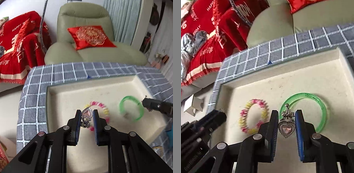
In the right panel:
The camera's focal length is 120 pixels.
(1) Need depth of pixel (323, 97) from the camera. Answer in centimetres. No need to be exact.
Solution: 18 centimetres
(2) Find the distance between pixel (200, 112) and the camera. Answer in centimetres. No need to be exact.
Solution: 141 centimetres
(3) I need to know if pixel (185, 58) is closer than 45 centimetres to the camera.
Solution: No
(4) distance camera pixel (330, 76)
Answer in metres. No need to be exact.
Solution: 0.19 metres
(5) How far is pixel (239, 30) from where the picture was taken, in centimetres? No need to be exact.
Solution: 70 centimetres
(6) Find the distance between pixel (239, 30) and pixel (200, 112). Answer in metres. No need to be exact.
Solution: 1.23 metres
